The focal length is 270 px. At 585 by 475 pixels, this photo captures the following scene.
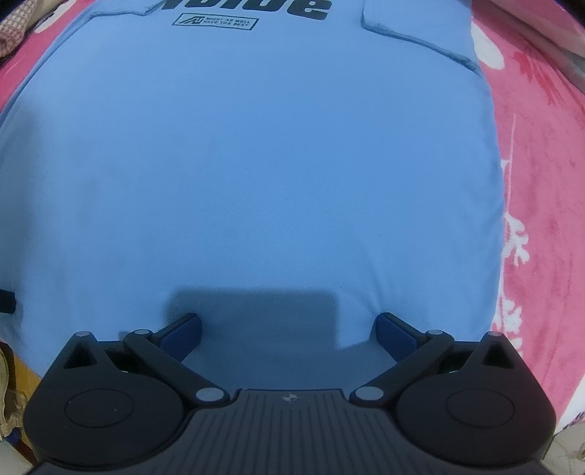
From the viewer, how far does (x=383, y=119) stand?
17.5cm

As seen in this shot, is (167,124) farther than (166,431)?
Yes

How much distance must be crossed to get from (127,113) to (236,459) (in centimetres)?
22.4

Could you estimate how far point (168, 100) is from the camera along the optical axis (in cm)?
16.8

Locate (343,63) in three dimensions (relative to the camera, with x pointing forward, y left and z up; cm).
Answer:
(17.7, -4.3, 14.7)

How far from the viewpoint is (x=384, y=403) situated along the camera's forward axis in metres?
0.05

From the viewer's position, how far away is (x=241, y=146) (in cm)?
16.7

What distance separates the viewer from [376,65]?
179 millimetres

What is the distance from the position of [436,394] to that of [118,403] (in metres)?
0.07

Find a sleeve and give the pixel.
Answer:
(417,22)

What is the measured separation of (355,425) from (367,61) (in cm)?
23.6

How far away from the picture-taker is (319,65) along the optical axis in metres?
0.18

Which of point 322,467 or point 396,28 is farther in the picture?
point 396,28

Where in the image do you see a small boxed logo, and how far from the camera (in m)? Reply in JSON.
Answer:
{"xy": [215, 21], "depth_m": 0.176}

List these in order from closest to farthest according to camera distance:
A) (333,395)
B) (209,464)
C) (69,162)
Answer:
(209,464), (333,395), (69,162)

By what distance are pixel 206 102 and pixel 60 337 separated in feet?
0.67

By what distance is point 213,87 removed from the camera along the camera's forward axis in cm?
17.1

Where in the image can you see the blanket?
[540, 164]

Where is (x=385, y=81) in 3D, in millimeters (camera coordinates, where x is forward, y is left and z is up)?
(178, -76, 134)

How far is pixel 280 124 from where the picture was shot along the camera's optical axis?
0.17 metres
